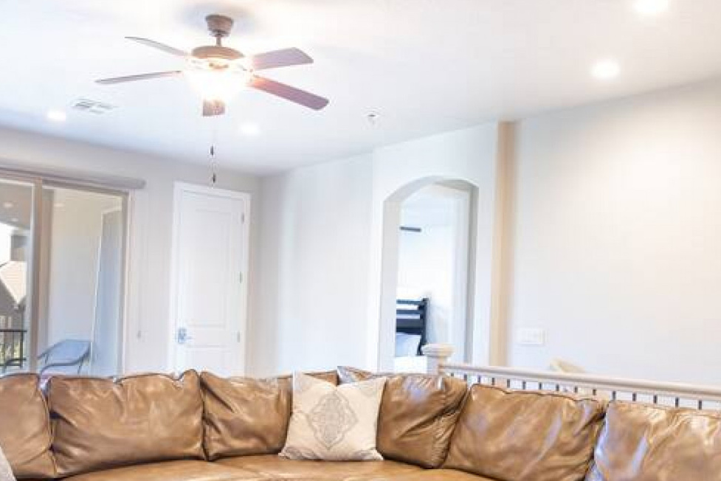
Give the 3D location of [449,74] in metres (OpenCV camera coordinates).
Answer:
(0.53, -0.96, 4.24)

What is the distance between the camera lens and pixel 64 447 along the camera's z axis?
2998mm

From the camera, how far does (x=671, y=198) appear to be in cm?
422

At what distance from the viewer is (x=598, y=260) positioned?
4533 mm

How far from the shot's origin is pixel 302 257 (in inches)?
275

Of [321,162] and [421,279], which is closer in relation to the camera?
[321,162]

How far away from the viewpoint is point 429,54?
3.96 meters

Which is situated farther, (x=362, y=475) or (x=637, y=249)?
(x=637, y=249)

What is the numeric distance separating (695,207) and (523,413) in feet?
6.07

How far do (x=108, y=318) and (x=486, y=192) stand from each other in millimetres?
3787

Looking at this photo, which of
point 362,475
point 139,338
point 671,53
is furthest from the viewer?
point 139,338

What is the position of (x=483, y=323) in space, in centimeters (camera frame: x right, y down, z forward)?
(91, 63, 505)

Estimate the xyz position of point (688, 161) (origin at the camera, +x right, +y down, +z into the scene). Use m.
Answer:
(1.96, -0.45, 4.17)

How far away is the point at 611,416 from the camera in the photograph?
2.84 meters

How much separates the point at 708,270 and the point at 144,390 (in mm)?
3228

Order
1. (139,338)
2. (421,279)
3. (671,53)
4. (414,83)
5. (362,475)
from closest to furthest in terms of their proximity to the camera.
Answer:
(362,475)
(671,53)
(414,83)
(139,338)
(421,279)

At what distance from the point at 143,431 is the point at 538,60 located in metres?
2.86

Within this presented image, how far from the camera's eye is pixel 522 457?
3002 millimetres

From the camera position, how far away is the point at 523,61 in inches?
157

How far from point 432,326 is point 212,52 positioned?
619 cm

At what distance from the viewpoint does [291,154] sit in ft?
21.6

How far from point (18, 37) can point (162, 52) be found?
0.76 metres

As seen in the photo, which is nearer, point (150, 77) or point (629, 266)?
point (150, 77)
